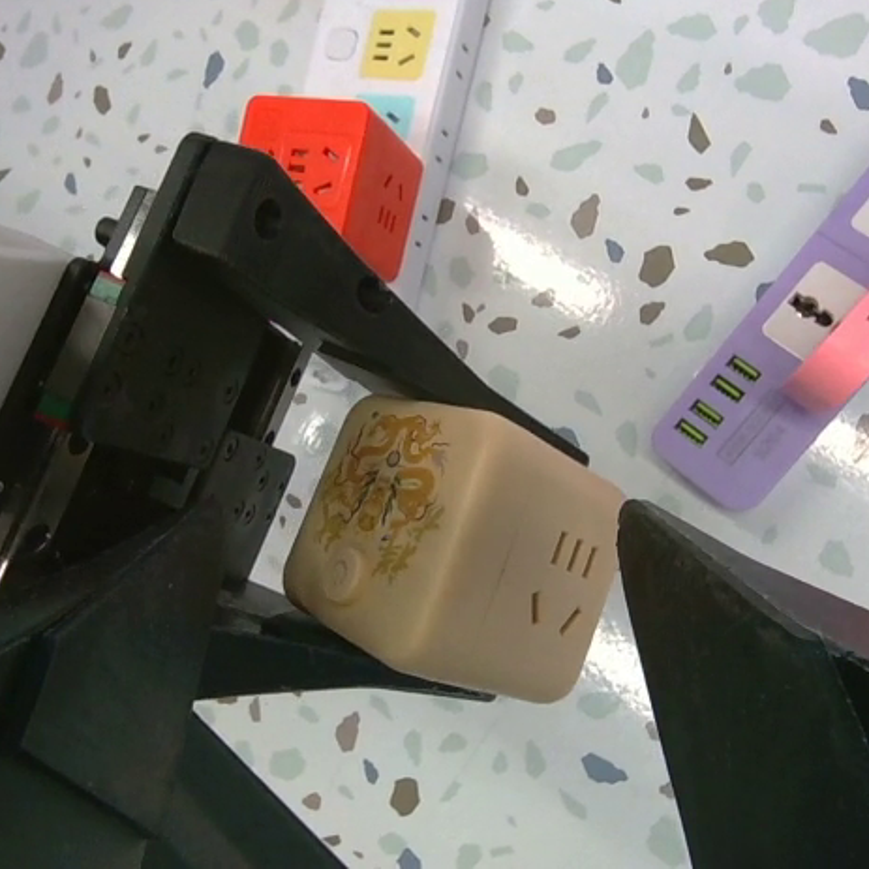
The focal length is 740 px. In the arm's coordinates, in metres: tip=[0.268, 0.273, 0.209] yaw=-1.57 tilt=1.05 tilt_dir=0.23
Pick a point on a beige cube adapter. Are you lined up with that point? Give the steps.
Beige cube adapter: at (455, 550)
Going straight down, the gripper lands at: (425, 518)
Offset right in the image ≈ 0.007 m
Offset up in the image ≈ -0.006 m
Image right, in the arm's axes = (cos(yaw), sin(yaw)) = (cos(-1.57), sin(-1.57)) = (0.001, -1.000)
Image up, in the arm's axes = (-sin(yaw), cos(yaw)) = (1.000, 0.001)
Move = offset right × image right + offset up × image up = 0.007 × (0.001, -1.000) + (-0.006) × (1.000, 0.001) = (-0.006, -0.007) m
Goal = tip + move = (0.268, 0.273) + (-0.006, -0.007) = (0.262, 0.266) m
Length of the move = √((-0.006)² + (-0.007)²) = 0.009 m
Lined up (within 0.02 m)? 0.009 < 0.02, so yes
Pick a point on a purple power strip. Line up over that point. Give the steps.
Purple power strip: at (762, 432)
Going straight down, the gripper lands at: (425, 518)
Offset right in the image ≈ 0.073 m
Offset up in the image ≈ 0.033 m
Image right, in the arm's axes = (cos(yaw), sin(yaw)) = (cos(-1.57), sin(-1.57)) = (0.001, -1.000)
Image up, in the arm's axes = (-sin(yaw), cos(yaw)) = (1.000, 0.001)
Move = offset right × image right + offset up × image up = 0.073 × (0.001, -1.000) + 0.033 × (1.000, 0.001) = (0.033, -0.073) m
Goal = tip + move = (0.268, 0.273) + (0.033, -0.073) = (0.301, 0.200) m
Length of the move = √(0.033² + (-0.073)²) = 0.080 m
Already lined up (within 0.02 m)? 0.080 ≥ 0.02, so no
